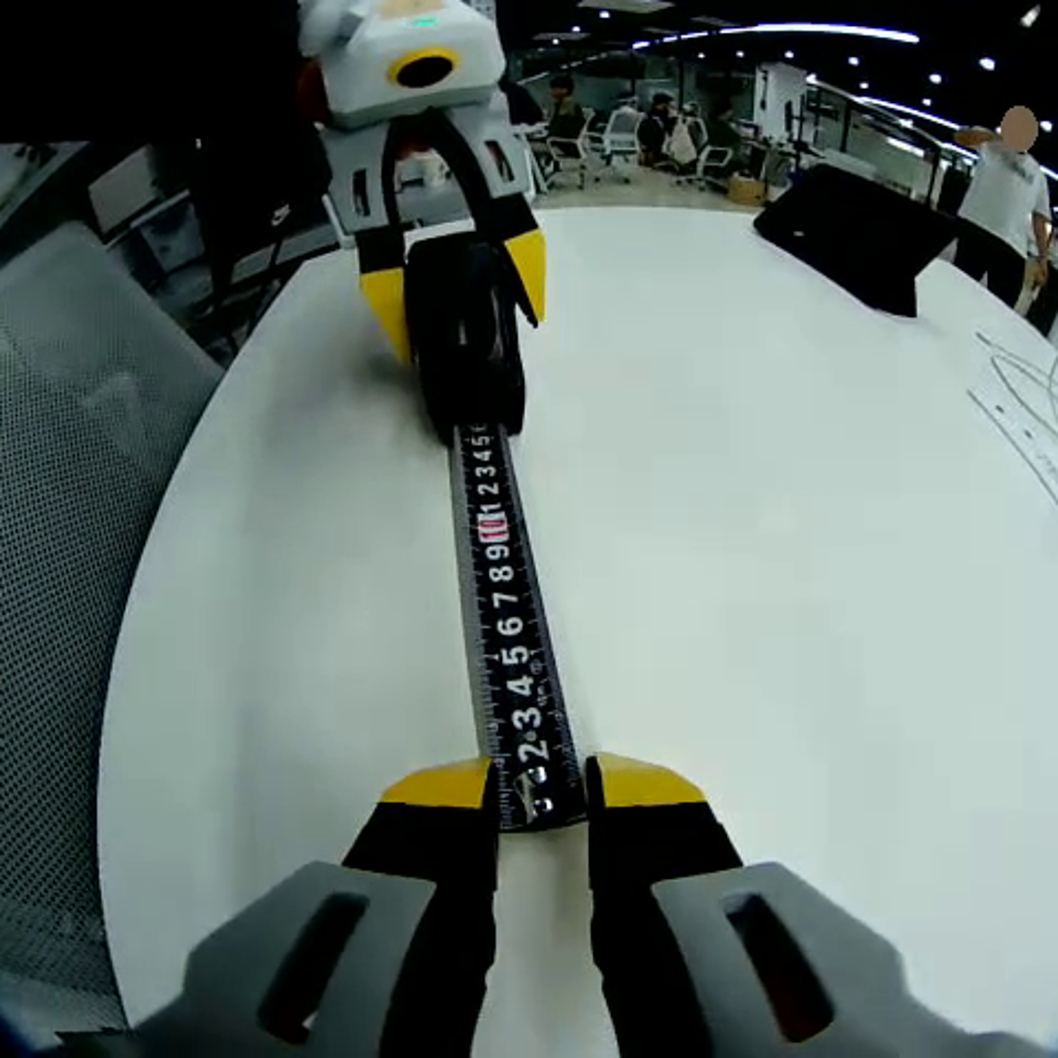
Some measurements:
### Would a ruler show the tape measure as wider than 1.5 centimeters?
Yes

